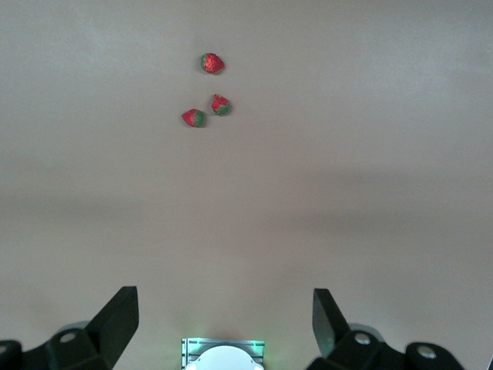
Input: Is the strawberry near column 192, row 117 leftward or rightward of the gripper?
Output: left
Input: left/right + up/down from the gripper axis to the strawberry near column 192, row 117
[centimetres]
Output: left by 8.4 centimetres and up by 13.8 centimetres
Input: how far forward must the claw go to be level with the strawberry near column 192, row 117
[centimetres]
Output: roughly 38.6 centimetres
